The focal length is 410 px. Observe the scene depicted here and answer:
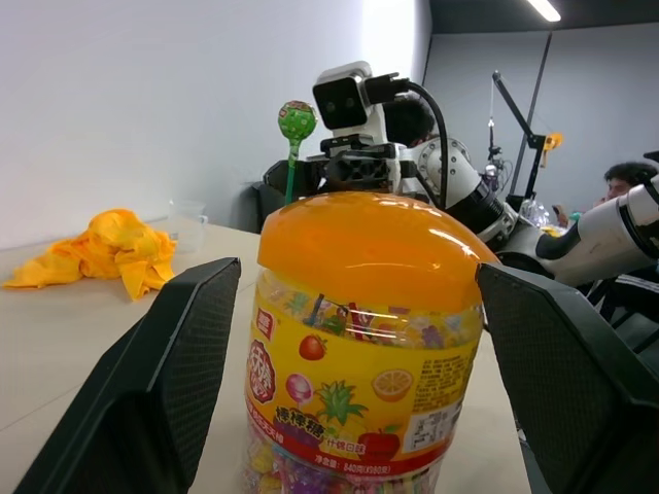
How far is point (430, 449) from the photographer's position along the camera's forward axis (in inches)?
7.49

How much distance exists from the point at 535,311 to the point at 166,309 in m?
0.067

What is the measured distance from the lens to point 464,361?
185mm

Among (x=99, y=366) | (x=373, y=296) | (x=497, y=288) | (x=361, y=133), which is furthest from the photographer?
(x=361, y=133)

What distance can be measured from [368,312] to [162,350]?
108 mm

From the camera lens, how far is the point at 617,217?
353mm

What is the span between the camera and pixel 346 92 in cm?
28.8

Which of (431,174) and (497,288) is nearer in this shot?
(497,288)

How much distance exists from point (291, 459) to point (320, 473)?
1.4 centimetres

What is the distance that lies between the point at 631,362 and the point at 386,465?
0.477ft

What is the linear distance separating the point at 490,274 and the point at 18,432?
14.43 inches

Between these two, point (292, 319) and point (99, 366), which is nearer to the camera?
point (99, 366)

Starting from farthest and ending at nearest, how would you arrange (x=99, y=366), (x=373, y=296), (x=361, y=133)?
(x=361, y=133)
(x=373, y=296)
(x=99, y=366)

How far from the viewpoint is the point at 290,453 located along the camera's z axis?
181mm

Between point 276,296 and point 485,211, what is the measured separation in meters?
0.280

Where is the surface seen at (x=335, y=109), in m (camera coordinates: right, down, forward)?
(0.006, -0.103, 0.299)

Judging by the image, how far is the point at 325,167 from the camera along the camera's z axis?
0.271 m

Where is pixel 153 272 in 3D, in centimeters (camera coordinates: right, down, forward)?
(-25.3, 3.4, 59.7)

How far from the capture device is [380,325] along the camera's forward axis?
0.162 metres

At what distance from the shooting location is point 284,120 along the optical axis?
261 mm

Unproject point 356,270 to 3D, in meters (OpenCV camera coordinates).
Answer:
(0.011, 0.008, 0.156)

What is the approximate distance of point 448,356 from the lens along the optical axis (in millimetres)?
175

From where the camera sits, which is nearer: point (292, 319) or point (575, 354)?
point (575, 354)
